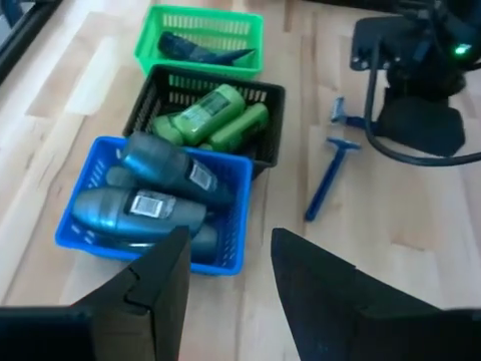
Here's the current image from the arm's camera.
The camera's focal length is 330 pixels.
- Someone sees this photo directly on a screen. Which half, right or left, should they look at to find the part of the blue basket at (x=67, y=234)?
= left
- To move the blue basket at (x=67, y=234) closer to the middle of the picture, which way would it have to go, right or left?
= right
